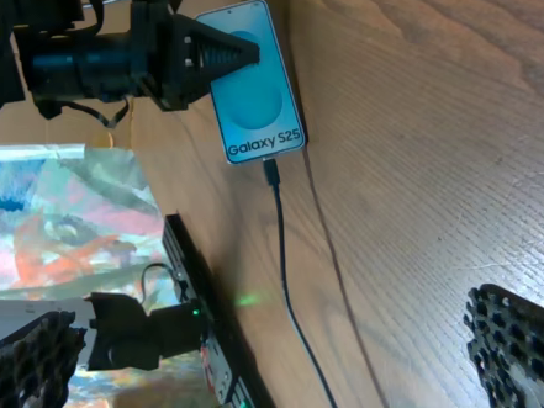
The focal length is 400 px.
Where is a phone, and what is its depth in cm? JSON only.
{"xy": [255, 107], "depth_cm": 34.7}
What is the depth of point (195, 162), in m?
0.58
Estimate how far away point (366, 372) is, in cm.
29.5
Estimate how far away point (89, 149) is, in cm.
94.6
